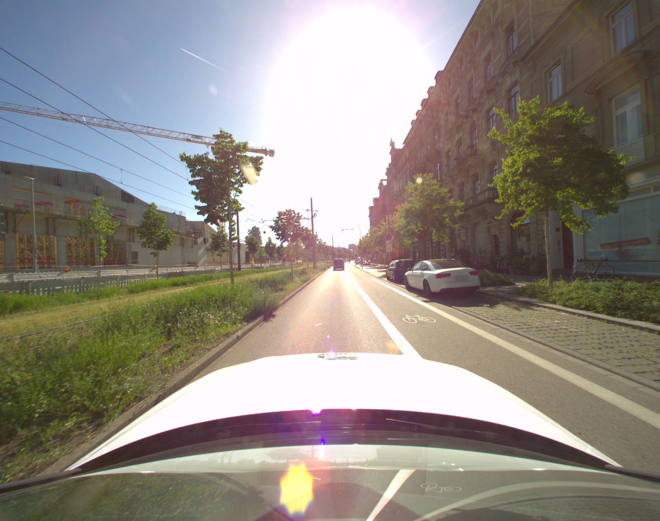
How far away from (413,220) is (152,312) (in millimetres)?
16021

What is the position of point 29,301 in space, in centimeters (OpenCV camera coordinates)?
(-1149, 160, 930)

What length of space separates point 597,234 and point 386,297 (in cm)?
1002

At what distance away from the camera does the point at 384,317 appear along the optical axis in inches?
248

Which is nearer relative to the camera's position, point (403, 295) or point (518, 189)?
point (518, 189)

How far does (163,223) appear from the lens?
18.1 m

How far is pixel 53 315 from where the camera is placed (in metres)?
8.12

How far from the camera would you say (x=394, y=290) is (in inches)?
481

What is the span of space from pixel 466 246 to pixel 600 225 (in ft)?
37.8

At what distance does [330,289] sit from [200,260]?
47.7 meters

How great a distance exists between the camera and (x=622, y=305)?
5.30 metres

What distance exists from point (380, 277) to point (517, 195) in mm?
13873

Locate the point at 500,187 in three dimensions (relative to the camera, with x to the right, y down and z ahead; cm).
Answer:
(564, -239, 839)

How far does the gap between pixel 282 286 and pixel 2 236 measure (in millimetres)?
17916

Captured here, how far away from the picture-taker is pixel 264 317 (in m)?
6.52

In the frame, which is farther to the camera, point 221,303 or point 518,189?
point 518,189

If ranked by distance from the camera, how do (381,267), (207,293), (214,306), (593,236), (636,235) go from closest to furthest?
(214,306), (207,293), (636,235), (593,236), (381,267)

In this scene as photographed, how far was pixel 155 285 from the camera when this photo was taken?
51.7 feet

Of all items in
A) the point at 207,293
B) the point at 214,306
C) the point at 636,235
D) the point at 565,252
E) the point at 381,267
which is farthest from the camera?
the point at 381,267

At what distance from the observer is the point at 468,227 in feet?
69.6

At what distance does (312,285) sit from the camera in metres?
15.3

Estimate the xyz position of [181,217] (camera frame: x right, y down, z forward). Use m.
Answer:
(-28.99, -7.84, 46.77)

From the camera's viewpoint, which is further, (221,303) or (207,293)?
(207,293)
